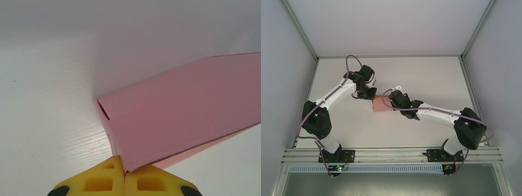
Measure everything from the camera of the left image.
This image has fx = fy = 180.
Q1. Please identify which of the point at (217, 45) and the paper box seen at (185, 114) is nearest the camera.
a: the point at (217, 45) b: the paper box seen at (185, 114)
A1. b: the paper box seen at (185, 114)

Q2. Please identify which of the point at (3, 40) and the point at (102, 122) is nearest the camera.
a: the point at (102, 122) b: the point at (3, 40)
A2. b: the point at (3, 40)

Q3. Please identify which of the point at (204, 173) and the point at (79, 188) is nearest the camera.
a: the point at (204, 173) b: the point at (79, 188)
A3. b: the point at (79, 188)

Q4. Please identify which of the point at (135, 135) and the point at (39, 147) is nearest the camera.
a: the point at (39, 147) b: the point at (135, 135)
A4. b: the point at (135, 135)

